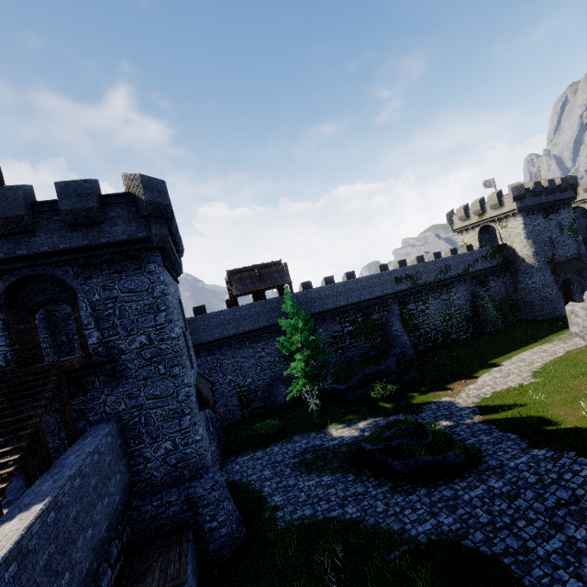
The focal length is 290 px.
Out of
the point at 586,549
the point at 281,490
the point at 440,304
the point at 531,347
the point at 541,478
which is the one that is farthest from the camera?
the point at 440,304

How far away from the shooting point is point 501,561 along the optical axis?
9484 mm

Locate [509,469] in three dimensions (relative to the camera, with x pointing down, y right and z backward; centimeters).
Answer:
(765, 941, -1279)

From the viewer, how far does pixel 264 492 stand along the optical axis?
51.8 feet

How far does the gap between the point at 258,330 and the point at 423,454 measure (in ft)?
58.7

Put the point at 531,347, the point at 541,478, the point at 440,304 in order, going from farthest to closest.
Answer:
the point at 440,304, the point at 531,347, the point at 541,478

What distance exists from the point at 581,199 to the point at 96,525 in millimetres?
66975

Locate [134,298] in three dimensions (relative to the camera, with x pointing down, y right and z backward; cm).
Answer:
(23, -725, -1338)

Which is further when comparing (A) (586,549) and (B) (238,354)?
(B) (238,354)

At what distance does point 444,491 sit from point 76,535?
13.5m

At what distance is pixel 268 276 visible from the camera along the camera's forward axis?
100 feet

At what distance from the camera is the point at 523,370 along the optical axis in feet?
75.9

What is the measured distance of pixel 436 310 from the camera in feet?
117

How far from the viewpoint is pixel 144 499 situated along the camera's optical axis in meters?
12.9

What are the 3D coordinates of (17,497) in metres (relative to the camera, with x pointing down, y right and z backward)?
(6.78, -9.16, -9.76)

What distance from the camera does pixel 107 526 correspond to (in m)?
9.50

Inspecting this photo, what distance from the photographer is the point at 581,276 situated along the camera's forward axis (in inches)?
1532

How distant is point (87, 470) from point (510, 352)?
32654 millimetres

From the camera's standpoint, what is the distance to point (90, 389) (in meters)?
12.6

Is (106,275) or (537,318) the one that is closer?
(106,275)

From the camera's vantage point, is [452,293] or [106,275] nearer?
[106,275]

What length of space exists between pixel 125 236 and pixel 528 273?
4420cm

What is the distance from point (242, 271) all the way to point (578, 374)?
27916 mm
